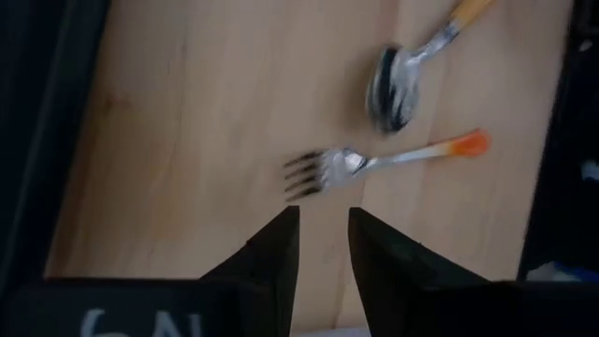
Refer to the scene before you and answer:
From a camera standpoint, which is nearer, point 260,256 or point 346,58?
point 260,256

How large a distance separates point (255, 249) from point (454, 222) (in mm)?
187

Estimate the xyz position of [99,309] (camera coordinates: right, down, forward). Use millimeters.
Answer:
(-23, 16, 34)

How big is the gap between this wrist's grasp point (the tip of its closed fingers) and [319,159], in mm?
52

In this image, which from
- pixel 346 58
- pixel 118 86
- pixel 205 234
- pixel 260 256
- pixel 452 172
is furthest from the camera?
pixel 452 172

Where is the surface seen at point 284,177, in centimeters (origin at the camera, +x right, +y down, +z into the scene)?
(-0.8, 0.3, 14.7)

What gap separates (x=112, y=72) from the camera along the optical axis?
109mm

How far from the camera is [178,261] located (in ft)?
0.417

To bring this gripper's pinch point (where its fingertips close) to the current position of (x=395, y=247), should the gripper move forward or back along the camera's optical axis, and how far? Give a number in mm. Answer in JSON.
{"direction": "back", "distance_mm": 36}

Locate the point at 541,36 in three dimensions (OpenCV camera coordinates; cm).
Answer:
(19.4, -10.9, 24.2)

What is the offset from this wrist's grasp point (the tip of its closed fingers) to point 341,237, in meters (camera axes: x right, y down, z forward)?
(0.012, 0.017, 0.058)

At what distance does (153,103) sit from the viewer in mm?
116

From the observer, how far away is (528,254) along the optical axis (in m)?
0.268

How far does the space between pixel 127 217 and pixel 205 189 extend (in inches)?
1.21

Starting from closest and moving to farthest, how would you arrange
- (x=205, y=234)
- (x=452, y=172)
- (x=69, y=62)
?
(x=69, y=62), (x=205, y=234), (x=452, y=172)

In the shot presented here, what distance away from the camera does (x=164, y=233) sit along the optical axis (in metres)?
0.123

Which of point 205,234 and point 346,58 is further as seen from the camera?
point 346,58

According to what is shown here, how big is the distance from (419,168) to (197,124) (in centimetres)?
13.6

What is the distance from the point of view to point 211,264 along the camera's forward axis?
134 millimetres

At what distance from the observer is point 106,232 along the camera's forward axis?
0.113 metres

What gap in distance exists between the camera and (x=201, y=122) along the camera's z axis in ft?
0.412

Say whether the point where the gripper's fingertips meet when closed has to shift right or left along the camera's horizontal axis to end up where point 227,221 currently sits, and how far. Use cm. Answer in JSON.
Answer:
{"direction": "left", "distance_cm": 4.3}

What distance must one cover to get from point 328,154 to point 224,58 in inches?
2.67

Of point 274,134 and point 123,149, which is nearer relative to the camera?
point 123,149

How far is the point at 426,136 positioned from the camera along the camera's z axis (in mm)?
191

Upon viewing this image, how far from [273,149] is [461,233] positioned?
162 mm
